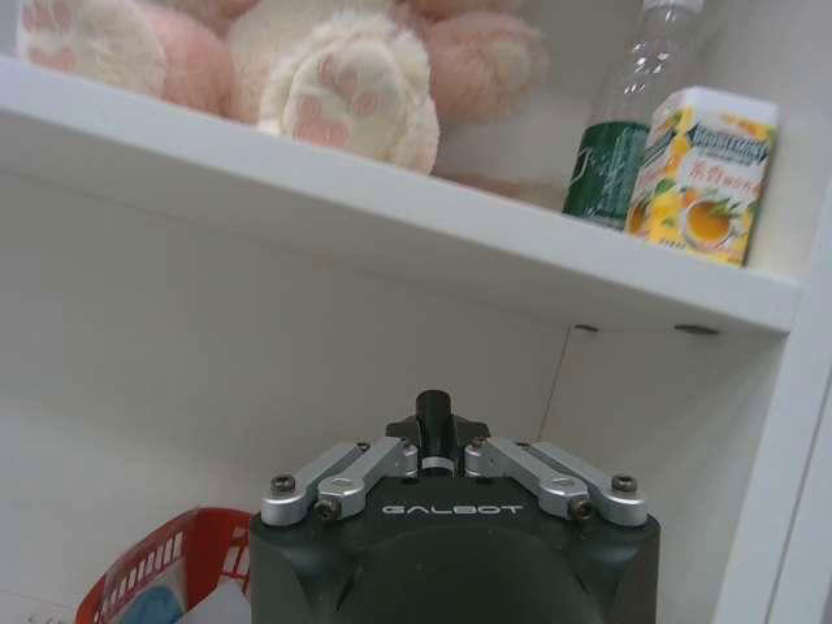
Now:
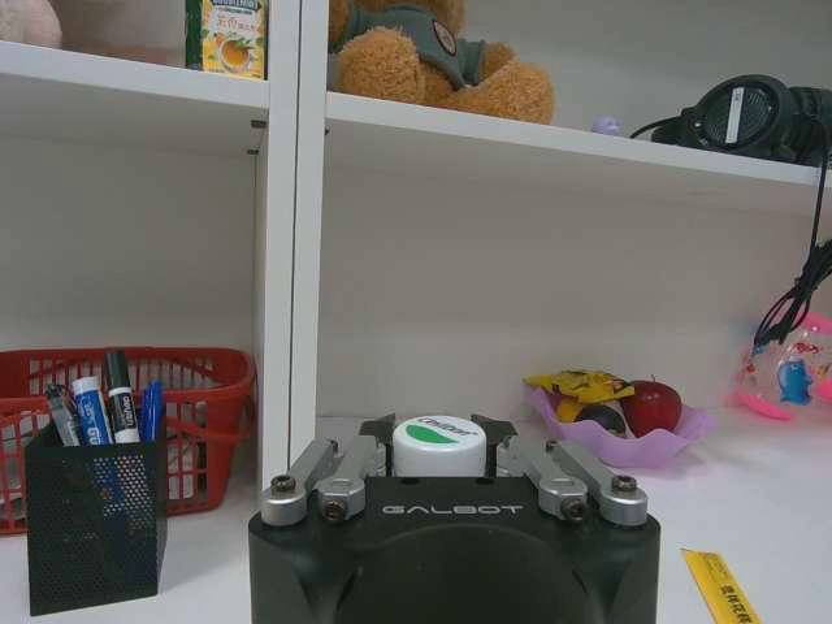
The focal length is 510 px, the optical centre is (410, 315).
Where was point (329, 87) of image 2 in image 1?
out of view
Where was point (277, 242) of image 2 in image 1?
[743, 578]
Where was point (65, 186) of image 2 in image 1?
[339, 319]
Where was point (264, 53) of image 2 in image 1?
[751, 226]
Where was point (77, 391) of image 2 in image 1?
out of view
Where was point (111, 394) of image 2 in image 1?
out of view
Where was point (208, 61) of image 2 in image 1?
[661, 228]
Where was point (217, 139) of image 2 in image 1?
[566, 313]
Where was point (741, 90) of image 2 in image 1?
out of view
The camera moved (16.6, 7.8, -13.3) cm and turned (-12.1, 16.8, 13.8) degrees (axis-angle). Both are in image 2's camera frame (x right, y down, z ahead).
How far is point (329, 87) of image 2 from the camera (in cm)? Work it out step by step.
In image 1: out of view, so can't triangulate
Depth ≈ 38.9 cm
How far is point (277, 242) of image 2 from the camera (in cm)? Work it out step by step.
In image 1: (743, 578)
Lens distortion: small
With the camera's turn undone = (743, 578) rotated by (12.1, -16.8, -13.8) degrees = (577, 376)
Parallax in x = 577 - 277 = 300 px
Pixels from centre = 577 - 410 = 167 px
Depth = (focal length * move right - pixels from centre * move ahead) / parallax = (510 * 16.6 - 167 * (-13.3)) / 300 = (8466 - (-2221.1)) / 300 = 10687.1 / 300 = 35.6 cm
